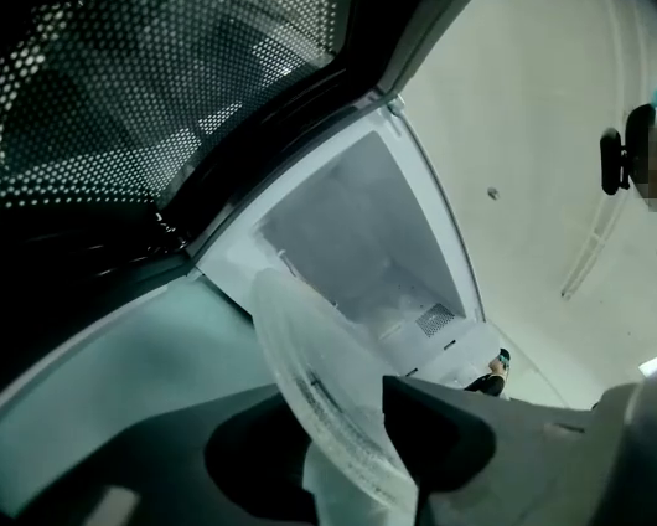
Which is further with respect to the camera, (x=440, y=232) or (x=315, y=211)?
(x=315, y=211)

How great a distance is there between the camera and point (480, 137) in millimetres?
1894

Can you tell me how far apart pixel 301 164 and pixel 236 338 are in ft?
0.541

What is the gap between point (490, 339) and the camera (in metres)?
0.215

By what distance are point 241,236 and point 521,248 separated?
3.897 meters

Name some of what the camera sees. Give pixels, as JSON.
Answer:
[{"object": "plate", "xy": [320, 390]}]

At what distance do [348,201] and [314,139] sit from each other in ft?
0.977

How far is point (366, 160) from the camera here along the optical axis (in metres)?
0.208

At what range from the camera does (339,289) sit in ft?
1.568

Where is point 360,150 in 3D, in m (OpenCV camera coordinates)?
(0.033, -0.128, 0.197)

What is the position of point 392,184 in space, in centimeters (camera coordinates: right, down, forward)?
(7.0, -9.0, 19.8)

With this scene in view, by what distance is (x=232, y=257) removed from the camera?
168 mm

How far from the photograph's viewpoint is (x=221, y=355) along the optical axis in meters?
0.133

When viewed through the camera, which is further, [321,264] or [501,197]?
[501,197]

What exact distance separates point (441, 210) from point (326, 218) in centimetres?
28.0

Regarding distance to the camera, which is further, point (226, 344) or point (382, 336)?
point (382, 336)

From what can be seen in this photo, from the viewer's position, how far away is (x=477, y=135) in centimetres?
191.6

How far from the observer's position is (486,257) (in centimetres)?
274.3
